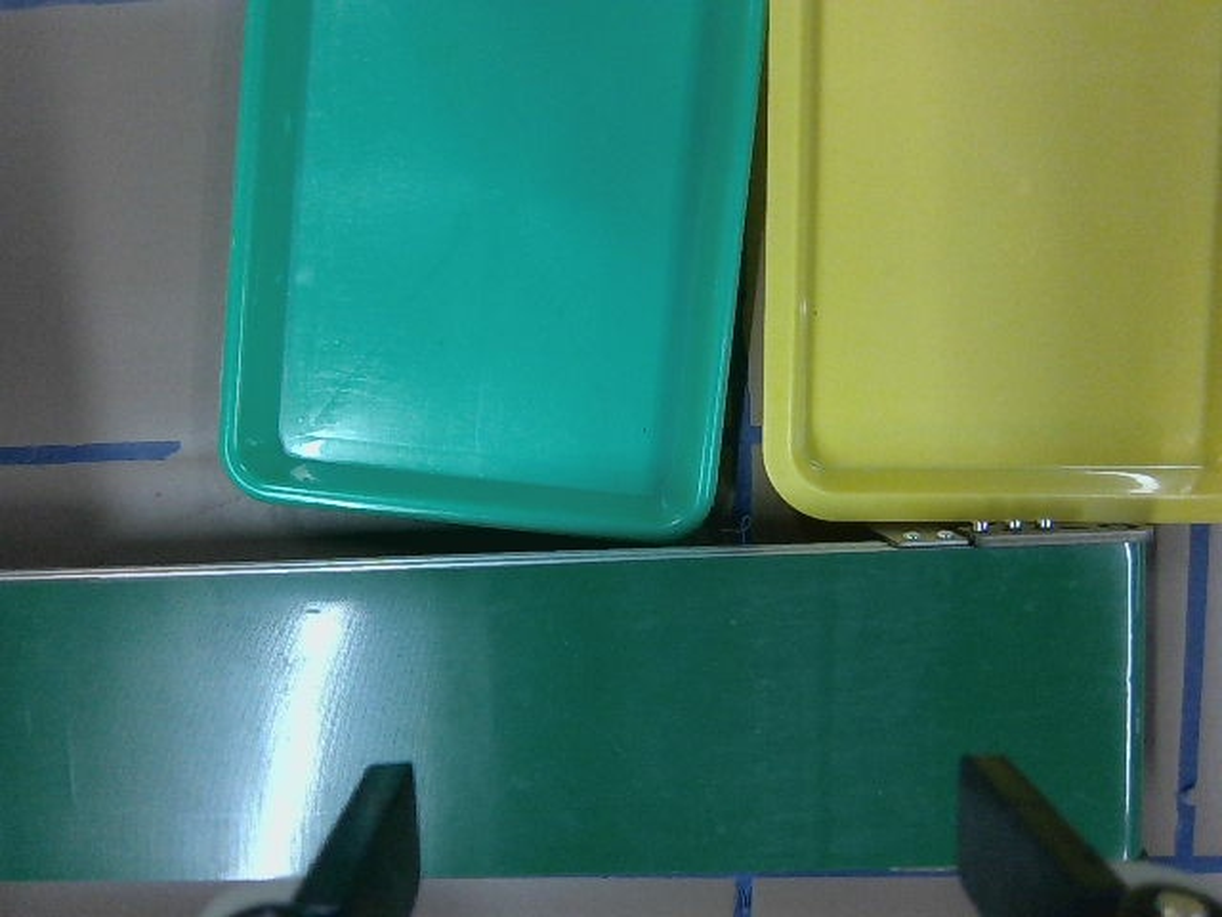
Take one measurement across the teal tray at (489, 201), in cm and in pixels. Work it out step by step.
True size ≈ 24.9 cm
Edge pixels: (234, 237), (735, 271)
Size in the image = sqrt((735 - 234)^2 + (271 - 237)^2) = 502 px
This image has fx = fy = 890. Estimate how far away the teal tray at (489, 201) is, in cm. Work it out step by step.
Depth = focal length * true size / size in the image = 890 * 24.9 / 502 = 44.1 cm
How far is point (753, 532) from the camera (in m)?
0.468
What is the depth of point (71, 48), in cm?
46.1
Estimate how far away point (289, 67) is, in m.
0.447
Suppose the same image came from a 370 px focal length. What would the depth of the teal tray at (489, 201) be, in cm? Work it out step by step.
Depth = focal length * true size / size in the image = 370 * 24.9 / 502 = 18.4 cm
